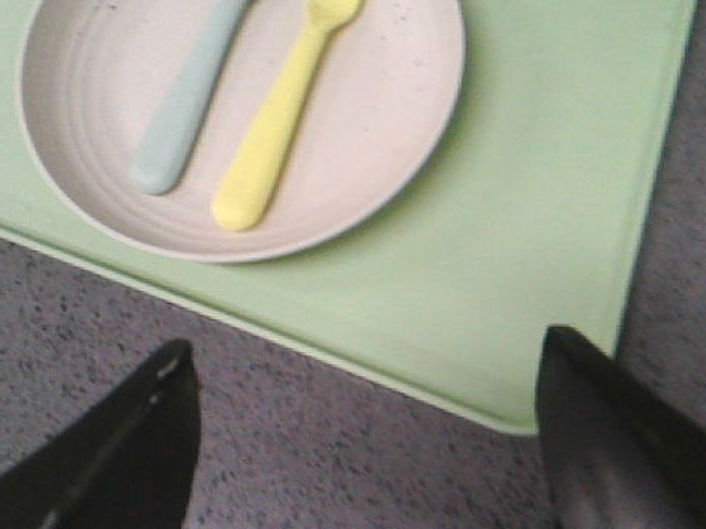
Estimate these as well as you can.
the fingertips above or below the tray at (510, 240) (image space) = Below
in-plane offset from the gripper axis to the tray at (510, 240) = Right 56 mm, down 57 mm
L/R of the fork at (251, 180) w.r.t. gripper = Left
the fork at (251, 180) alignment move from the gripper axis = Left 53 mm, down 37 mm
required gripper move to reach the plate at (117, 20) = Left 126 mm, up 20 mm, forward 269 mm
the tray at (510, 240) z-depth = 306 mm
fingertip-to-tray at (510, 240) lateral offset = Right 56 mm
